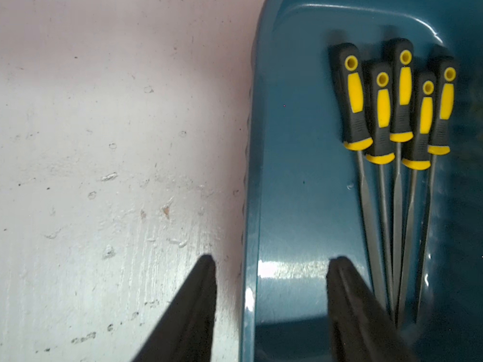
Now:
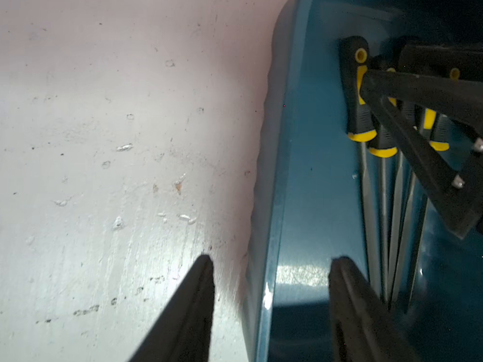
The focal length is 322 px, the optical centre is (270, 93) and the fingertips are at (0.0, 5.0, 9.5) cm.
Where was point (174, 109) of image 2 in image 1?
[156, 135]
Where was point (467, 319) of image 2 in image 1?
[475, 329]
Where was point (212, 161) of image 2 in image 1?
[199, 183]
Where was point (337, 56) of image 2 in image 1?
[324, 65]
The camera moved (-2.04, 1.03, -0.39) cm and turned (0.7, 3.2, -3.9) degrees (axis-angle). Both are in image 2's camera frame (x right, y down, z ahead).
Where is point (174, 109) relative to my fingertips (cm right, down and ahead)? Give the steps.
In image 1: (156, 135)
Lens distortion: small
Without the rotation = (156, 135) rotated by (-0.7, -3.2, 3.9) degrees = (132, 131)
Shift in x = 132 - 174 = -42 px
Pixels from centre = 132 - 270 = -138 px
Depth = (focal length · move right - pixels from centre · move ahead) / shift = (322 · (-2.04) - (-138) · (-0.39)) / (-42) = (-656.88 - 53.82) / (-42) = -710.7 / (-42) = 16.9 cm
Right of the camera = (x - centre x) · depth / focal length = (174 - 270) · 16.9 / 322 = -5.0 cm
Down from the camera = (y - centre y) · depth / focal length = (109 - 93) · 16.9 / 322 = 0.8 cm
From the fingertips = (right, down, depth) - fingertips = (-5.0, 0.8, 16.9) - (0.0, 5.0, 9.5) = (-5.0, -4.2, 7.4) cm
Would the fingertips close on that exact spot? no
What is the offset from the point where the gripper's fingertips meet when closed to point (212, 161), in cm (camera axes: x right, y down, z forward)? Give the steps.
In image 1: (199, 183)
Lens distortion: small
Without the rotation = (199, 183) rotated by (-0.7, -3.2, 3.9) degrees = (173, 183)
Shift in x = 173 - 212 = -39 px
Pixels from centre = 173 - 270 = -97 px
Depth = (focal length · move right - pixels from centre · move ahead) / shift = (322 · (-2.04) - (-97) · (-0.39)) / (-39) = (-656.88 - 37.83) / (-39) = -694.71 / (-39) = 17.8 cm
Right of the camera ≈ -3.2 cm
Down from the camera ≈ 3.5 cm
From the fingertips = (right, down, depth) - fingertips = (-3.2, 3.5, 17.8) - (0.0, 5.0, 9.5) = (-3.2, -1.5, 8.3) cm
Would the fingertips close on that exact spot? no
